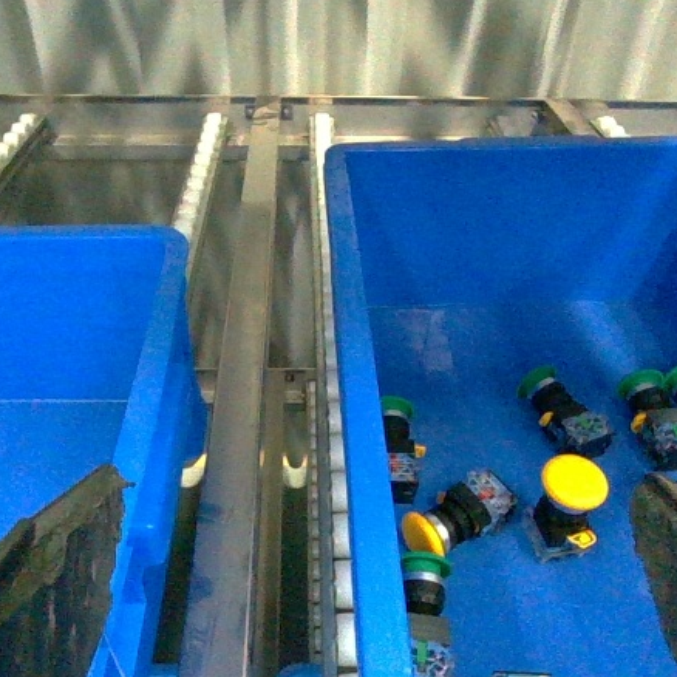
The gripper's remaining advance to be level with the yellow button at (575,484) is 21 centimeters.
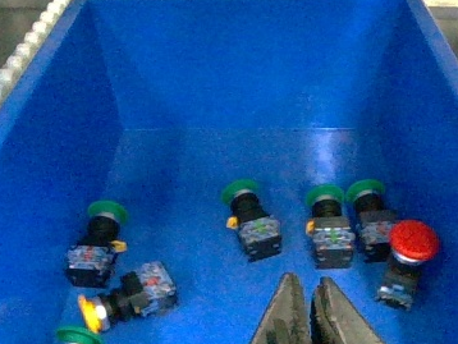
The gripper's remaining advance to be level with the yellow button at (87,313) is 22 centimeters.
